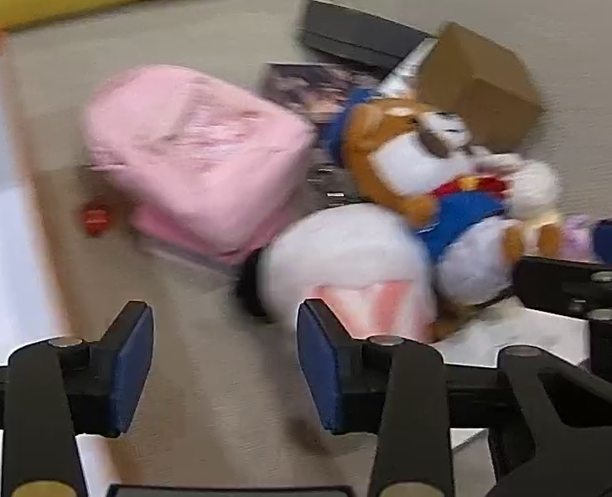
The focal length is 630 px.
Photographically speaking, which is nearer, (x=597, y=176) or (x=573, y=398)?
(x=573, y=398)

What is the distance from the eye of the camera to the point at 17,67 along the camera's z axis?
15.60 inches

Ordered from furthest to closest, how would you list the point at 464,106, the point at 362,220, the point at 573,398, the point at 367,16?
the point at 367,16 > the point at 464,106 > the point at 362,220 > the point at 573,398

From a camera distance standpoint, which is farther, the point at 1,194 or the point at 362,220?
the point at 1,194

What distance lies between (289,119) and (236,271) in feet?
0.298

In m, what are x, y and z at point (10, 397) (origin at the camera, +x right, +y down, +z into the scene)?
(-0.041, 0.022, 0.081)

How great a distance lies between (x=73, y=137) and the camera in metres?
0.373

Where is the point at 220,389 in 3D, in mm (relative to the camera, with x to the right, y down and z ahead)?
(-42, 72, 313)

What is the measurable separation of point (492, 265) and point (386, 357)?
0.166 metres

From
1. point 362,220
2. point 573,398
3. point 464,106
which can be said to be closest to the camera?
point 573,398

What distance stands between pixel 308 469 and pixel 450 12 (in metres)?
0.306

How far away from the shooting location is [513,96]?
0.326m

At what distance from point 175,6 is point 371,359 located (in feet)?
1.391

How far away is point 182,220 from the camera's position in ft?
0.983

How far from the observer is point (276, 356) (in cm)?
32.8

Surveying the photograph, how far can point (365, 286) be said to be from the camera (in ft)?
0.854

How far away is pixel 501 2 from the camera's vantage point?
372mm

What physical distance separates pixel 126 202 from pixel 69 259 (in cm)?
4.9

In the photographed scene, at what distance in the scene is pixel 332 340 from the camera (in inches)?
4.46

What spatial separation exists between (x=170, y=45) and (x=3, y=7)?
0.129 meters

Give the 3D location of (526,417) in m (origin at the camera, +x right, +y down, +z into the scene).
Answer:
(0.031, 0.024, 0.082)

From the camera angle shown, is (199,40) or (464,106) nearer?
(464,106)

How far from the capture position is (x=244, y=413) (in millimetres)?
309
